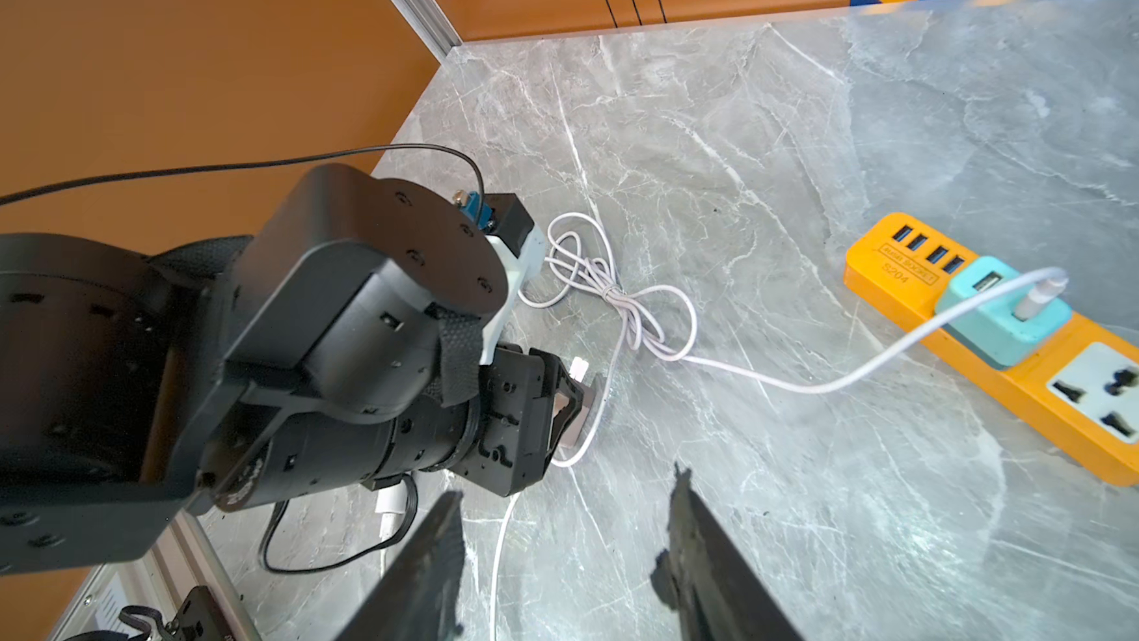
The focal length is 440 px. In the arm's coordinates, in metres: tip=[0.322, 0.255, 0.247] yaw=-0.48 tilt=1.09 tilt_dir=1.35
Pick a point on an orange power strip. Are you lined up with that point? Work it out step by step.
Orange power strip: pixel (903, 282)
Spot straight below the gripper: (733, 546)
Gap right in the picture ≈ 0.129 m
Gap up in the picture ≈ 0.129 m
Picture right, in the arm's axes = (cos(yaw), sin(yaw)) = (cos(-0.48), sin(-0.48)) = (0.887, -0.462)
Picture up, in the arm's axes = (-sin(yaw), cos(yaw)) = (0.462, 0.887)
Move = gap right × picture right + gap up × picture up = 0.129 × (0.887, -0.462) + 0.129 × (0.462, 0.887) = (0.174, 0.055) m
New position = tip + move = (0.322, 0.255) + (0.174, 0.055) = (0.496, 0.310) m
Length of the move = √(0.174² + 0.055²) = 0.182 m
Lined up (within 0.02 m)? 0.182 ≥ 0.02, so no
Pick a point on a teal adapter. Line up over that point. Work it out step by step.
Teal adapter: pixel (1002, 315)
Spot straight below the gripper: (733, 546)
Gap right in the picture ≈ 0.148 m
Gap up in the picture ≈ 0.086 m
Picture right, in the arm's axes = (cos(yaw), sin(yaw)) = (cos(-0.48), sin(-0.48)) = (0.887, -0.462)
Picture up, in the arm's axes = (-sin(yaw), cos(yaw)) = (0.462, 0.887)
Move = gap right × picture right + gap up × picture up = 0.148 × (0.887, -0.462) + 0.086 × (0.462, 0.887) = (0.171, 0.008) m
New position = tip + move = (0.322, 0.255) + (0.171, 0.008) = (0.493, 0.263) m
Length of the move = √(0.171² + 0.008²) = 0.171 m
Lined up to begin with (within 0.02 m)? 0.171 ≥ 0.02, so no
